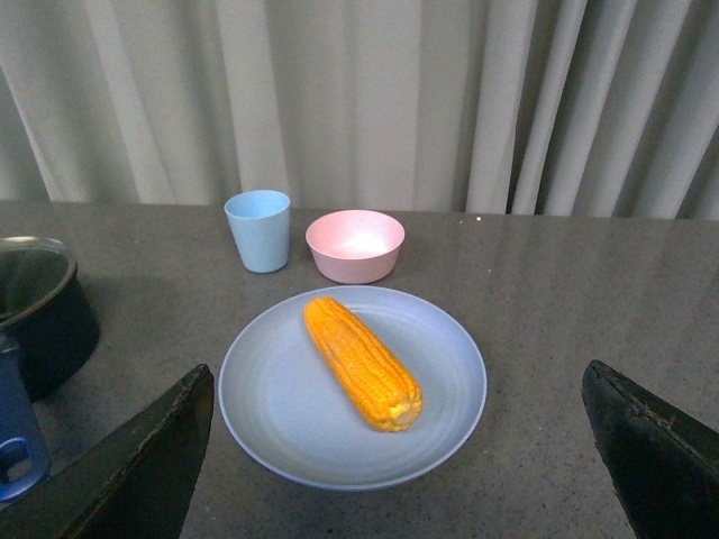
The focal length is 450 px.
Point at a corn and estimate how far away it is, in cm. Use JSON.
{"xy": [380, 386], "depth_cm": 34.0}
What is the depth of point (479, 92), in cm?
61.6
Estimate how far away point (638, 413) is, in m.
0.081
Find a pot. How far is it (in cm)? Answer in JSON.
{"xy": [48, 325], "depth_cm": 38.4}
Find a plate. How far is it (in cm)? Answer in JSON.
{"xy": [288, 412], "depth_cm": 37.4}
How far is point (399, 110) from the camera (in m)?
0.615
